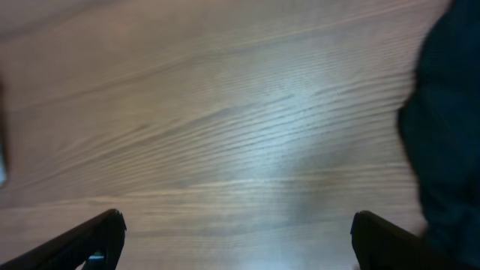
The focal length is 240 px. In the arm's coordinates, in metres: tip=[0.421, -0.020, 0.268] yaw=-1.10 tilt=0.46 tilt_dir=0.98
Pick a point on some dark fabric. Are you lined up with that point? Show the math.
Dark fabric: pixel (439, 115)
Spot straight below the gripper: (282, 151)
Error right in the image ~ 0.195 m
Error up in the image ~ 0.052 m
Image right, in the arm's axes = (cos(yaw), sin(yaw)) = (cos(-1.10), sin(-1.10)) = (0.454, -0.891)
Image up, in the arm's axes = (-sin(yaw), cos(yaw)) = (0.891, 0.454)
Move = error right * image right + error up * image up = 0.195 * (0.454, -0.891) + 0.052 * (0.891, 0.454) = (0.135, -0.150) m
New position = tip + move = (0.421, -0.020) + (0.135, -0.150) = (0.556, -0.170) m
Length of the move = sqrt(0.135**2 + (-0.150)**2) = 0.202 m
Lined up (within 0.02 m)? 0.202 >= 0.02, so no
